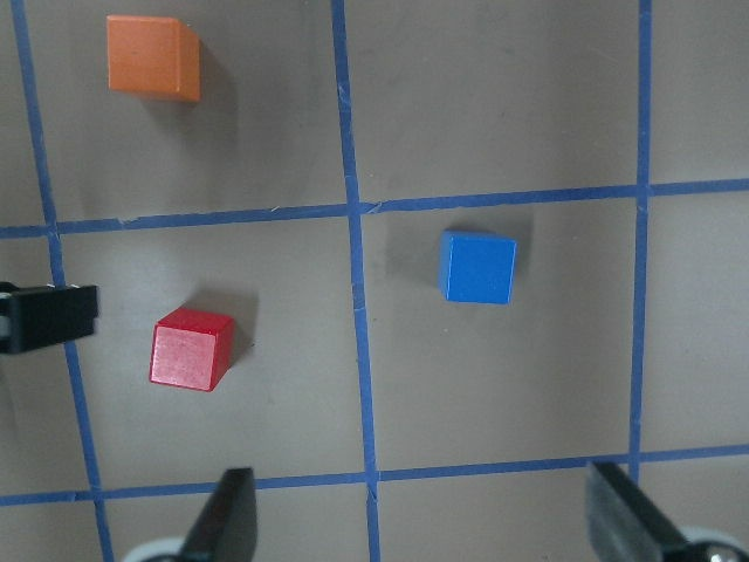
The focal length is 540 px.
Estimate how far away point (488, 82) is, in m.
0.43
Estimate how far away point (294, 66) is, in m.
0.42
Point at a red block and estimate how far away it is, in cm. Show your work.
Pixel: (191, 354)
Opposite edges: (153, 342), (229, 355)
Apparent span = √((229 − 153)² + (355 − 342)²) = 77 px
Physical span ≈ 6.1 cm
Depth = focal length × physical span ÷ apparent span = 540 × 6.1 ÷ 77 = 42.8 cm
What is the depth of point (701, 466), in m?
0.49
